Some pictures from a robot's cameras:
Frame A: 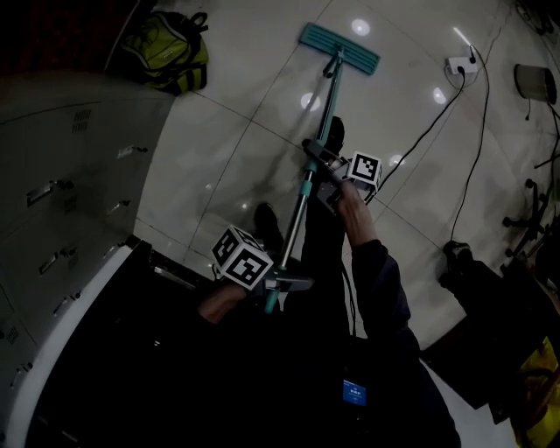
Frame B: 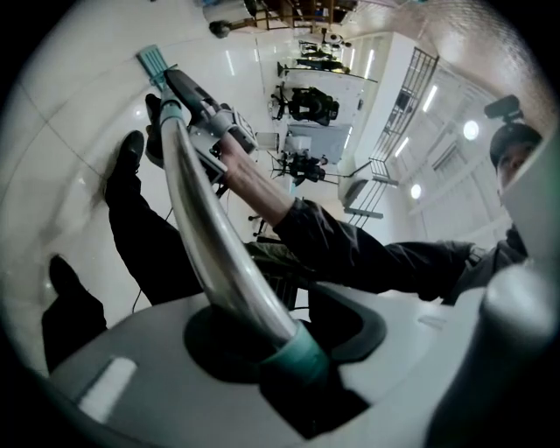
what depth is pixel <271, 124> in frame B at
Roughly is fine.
about 2.0m
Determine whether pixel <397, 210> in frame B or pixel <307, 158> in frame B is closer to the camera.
pixel <307, 158> in frame B
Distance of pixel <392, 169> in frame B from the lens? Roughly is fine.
about 4.2m
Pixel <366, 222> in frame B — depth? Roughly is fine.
about 3.5m
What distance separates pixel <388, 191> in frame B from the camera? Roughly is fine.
about 3.9m
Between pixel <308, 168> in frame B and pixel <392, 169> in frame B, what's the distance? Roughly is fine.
about 4.2m
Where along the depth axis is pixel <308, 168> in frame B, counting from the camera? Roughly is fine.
about 2.9m
